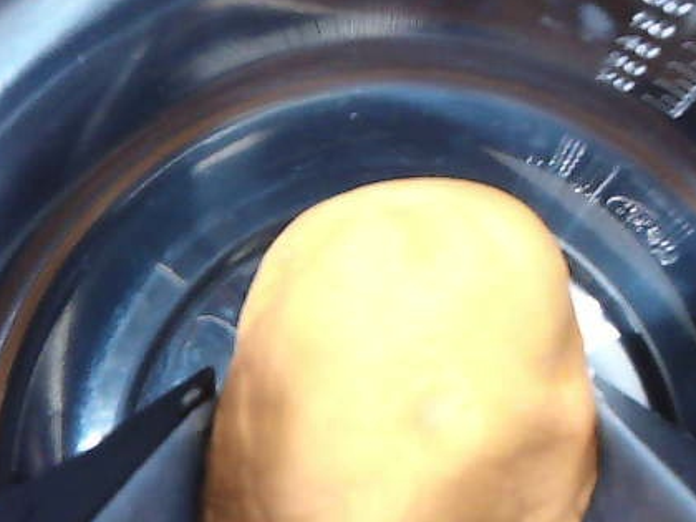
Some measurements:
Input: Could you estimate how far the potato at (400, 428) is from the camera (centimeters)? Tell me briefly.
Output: Roughly 10.2 cm from the viewpoint.
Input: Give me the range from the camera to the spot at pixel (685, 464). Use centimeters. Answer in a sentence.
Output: The camera is 10.3 cm from the spot at pixel (685, 464).
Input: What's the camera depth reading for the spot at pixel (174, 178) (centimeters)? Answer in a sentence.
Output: I'd estimate 15.6 cm.
